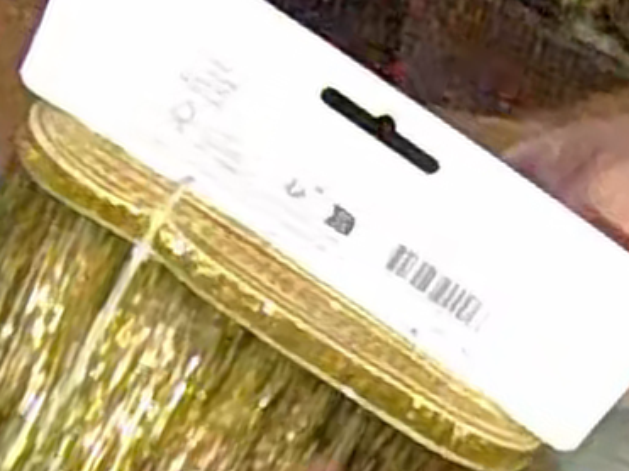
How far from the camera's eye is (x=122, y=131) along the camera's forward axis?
34.1 cm

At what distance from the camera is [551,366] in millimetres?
325

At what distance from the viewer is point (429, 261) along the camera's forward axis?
32.7 centimetres

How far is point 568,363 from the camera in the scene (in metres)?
0.323

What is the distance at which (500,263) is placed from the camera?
0.320 metres

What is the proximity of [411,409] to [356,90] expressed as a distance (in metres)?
0.078

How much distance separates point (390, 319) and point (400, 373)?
15mm

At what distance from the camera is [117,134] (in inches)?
13.44

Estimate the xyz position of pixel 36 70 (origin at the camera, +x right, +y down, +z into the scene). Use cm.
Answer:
(-6.7, -4.0, 33.7)

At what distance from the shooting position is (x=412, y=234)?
0.326m

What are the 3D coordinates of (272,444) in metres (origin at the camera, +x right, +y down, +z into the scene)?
(-0.011, 0.054, 0.349)

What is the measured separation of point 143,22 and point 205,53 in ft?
0.054

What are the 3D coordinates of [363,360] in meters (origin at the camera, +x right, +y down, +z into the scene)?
(0.012, 0.030, 0.329)

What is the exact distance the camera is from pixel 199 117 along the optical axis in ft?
1.084

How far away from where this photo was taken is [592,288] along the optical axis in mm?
312

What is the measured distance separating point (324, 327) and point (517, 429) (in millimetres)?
54

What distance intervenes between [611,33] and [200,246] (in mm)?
533

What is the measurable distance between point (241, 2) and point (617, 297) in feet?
0.360
